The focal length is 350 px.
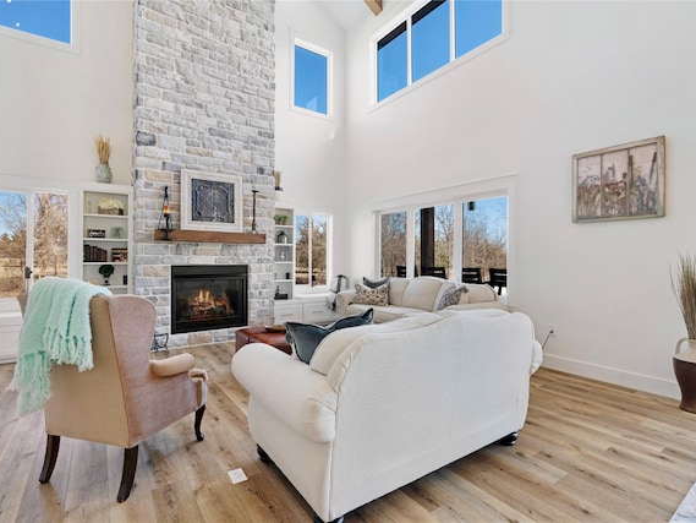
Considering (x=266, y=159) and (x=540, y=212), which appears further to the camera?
(x=266, y=159)

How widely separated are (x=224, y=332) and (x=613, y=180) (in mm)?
5140

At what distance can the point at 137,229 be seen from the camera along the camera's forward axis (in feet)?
15.2

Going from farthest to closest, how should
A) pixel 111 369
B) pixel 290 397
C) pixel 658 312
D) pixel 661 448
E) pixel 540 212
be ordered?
pixel 540 212
pixel 658 312
pixel 661 448
pixel 111 369
pixel 290 397

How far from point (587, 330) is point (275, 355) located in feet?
11.3

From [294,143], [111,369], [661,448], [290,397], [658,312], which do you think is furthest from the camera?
[294,143]

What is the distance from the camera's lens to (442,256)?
558 cm

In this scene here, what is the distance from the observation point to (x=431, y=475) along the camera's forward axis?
1.99 m

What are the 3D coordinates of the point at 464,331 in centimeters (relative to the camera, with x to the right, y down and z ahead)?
(61, 37, 187)

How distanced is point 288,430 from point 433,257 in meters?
4.46

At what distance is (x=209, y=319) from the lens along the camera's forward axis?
17.1ft

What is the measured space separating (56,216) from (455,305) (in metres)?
5.24

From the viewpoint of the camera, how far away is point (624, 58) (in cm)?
346

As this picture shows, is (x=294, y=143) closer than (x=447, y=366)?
No

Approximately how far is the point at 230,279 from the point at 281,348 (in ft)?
7.75

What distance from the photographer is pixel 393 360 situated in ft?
5.14

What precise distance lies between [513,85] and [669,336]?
3206mm

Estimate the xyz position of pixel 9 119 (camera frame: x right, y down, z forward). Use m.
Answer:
(-4.19, -1.75, 4.29)

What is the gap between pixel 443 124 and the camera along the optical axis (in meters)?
5.32

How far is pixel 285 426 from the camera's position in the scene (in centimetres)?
172

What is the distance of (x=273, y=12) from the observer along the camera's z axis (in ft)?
18.8

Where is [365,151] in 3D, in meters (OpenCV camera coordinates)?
(0.33, -2.14, 6.85)

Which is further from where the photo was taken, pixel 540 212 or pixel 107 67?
pixel 107 67
